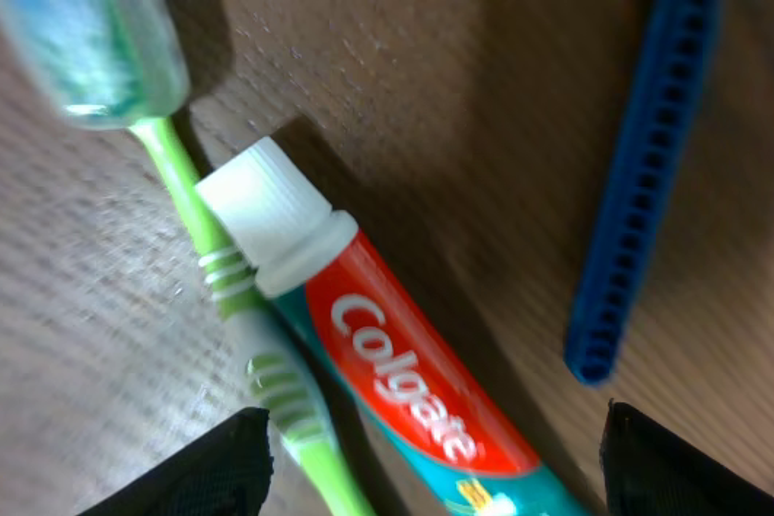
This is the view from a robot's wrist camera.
- How much lateral travel brings the tool tip in line with the toothbrush seen at [96, 48]? (Unit: centimetres) Round it. Use signs: + is right.
= -5
- Lateral offset direction of the toothpaste tube seen at [327, 282] relative to the TCP: left or right?
= left
- From the camera's perspective on the wrist, up or down to point at the toothpaste tube seen at [327, 282]?
= up
- Up-down offset from the TCP line to the toothbrush seen at [96, 48], per the wrist camera? (Unit: centimetres) Round it. Count up as positive.
= +7
